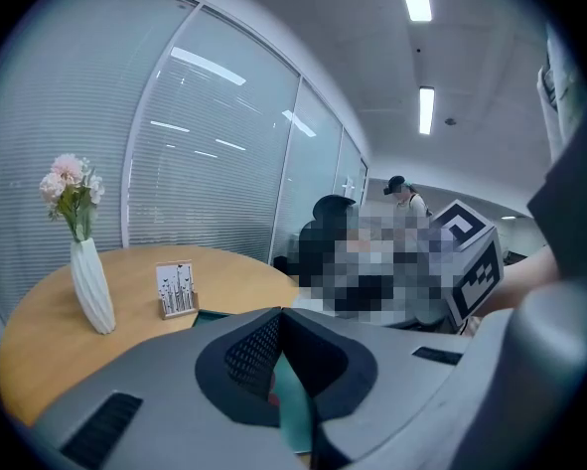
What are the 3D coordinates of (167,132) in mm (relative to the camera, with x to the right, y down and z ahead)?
(-702, -575, 578)

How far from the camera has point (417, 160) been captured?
10.543 feet

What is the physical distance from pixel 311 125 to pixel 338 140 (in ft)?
2.618

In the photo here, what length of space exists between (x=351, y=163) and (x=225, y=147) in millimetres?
2584

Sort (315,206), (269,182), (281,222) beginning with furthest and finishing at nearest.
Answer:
(281,222) → (269,182) → (315,206)

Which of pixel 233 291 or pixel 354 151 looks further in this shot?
pixel 354 151

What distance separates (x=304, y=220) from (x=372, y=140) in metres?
3.706

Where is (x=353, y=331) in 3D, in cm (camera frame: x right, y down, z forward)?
(3.0, 4.9, 6.6)

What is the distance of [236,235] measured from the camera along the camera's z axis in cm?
116.5

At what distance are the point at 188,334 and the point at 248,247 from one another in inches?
50.65

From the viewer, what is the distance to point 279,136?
48.21 inches

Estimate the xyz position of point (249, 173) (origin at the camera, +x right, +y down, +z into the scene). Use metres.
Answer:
(-0.343, -0.489, 1.103)

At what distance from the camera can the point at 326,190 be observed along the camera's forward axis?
7.078 ft

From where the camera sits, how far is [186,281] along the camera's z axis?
13.47 inches

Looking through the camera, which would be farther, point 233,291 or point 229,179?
point 229,179

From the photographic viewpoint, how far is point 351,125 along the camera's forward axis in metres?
2.353

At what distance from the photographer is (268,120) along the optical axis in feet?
3.555

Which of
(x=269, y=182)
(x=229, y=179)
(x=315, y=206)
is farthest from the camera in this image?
(x=269, y=182)

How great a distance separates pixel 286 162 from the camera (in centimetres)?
138.3

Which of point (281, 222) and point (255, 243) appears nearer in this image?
point (255, 243)

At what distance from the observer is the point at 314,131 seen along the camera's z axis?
159.4cm

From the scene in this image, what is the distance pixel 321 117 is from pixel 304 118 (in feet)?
1.309

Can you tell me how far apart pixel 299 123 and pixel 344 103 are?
1488mm
